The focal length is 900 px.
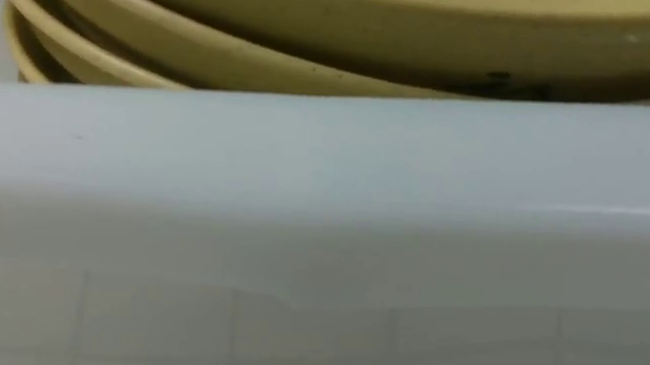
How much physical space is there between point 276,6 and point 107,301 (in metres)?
0.067

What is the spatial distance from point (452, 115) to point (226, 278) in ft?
0.142

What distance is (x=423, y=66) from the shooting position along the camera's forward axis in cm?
18.5

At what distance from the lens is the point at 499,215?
0.126 metres

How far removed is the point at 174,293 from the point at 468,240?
0.069 meters

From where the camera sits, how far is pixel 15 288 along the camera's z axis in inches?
6.90

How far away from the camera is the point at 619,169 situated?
13.1 centimetres

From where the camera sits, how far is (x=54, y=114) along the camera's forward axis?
0.460 feet

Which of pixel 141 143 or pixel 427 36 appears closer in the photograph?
pixel 141 143

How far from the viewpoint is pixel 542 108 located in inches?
5.60

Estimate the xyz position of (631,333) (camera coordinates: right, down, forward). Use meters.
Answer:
(0.057, 0.028, 0.166)

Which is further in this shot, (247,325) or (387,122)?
(247,325)

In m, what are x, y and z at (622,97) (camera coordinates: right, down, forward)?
(0.065, -0.019, 0.198)

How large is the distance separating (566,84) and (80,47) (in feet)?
0.342

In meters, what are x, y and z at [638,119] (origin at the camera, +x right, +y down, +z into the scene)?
(0.049, -0.010, 0.140)

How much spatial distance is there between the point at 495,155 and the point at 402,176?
15 millimetres

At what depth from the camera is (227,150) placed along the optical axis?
134mm

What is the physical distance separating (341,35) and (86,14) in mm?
59

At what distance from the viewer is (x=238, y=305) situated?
0.566 ft

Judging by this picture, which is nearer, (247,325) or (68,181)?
(68,181)

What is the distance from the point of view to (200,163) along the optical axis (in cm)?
13.2
